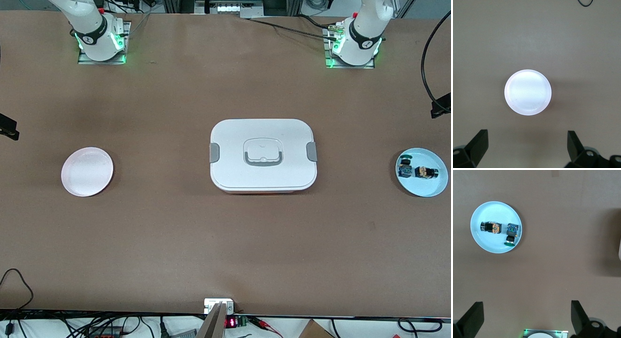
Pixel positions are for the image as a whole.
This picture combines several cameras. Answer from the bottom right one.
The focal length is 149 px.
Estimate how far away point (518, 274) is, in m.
0.585
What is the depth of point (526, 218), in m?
0.524
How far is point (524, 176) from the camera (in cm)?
48.7
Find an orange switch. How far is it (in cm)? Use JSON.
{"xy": [489, 227], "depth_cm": 50.6}
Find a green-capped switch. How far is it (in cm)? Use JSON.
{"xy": [511, 235], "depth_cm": 51.3}
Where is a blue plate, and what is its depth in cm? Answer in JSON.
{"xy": [492, 243], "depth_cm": 55.0}
